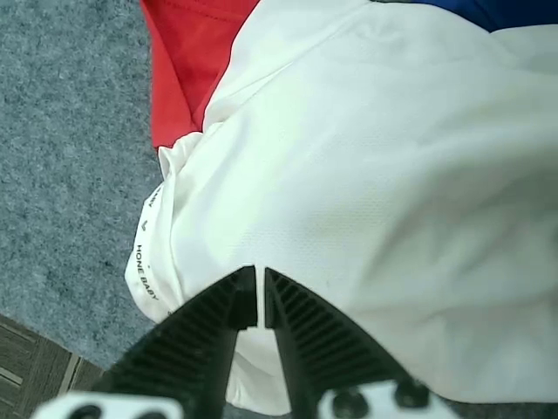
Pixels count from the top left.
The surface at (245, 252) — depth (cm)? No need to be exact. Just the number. 15
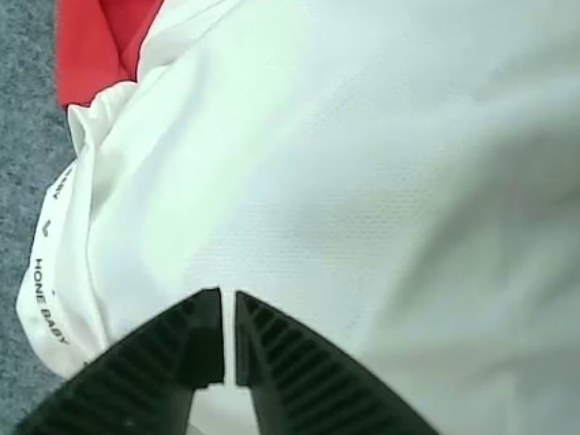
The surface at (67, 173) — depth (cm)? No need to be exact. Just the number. 19
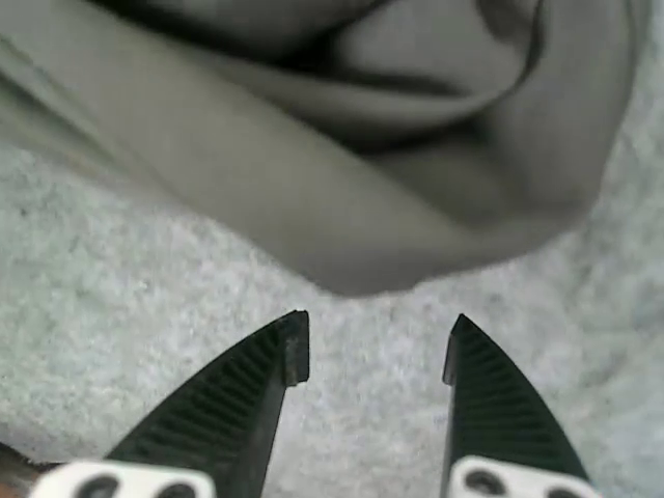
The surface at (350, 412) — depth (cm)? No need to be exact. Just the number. 20
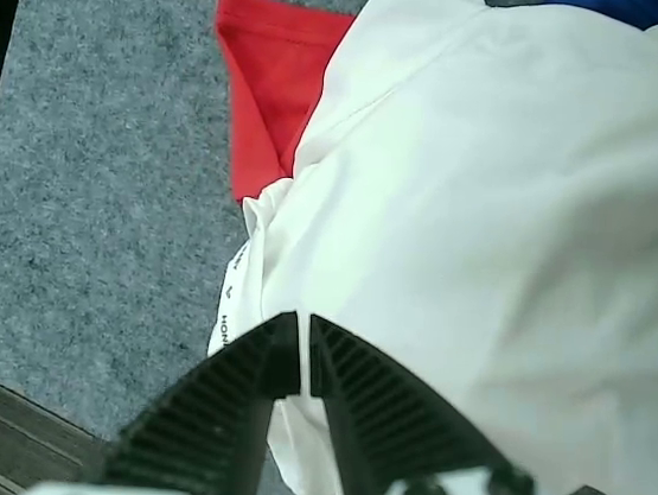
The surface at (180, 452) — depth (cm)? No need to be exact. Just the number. 9
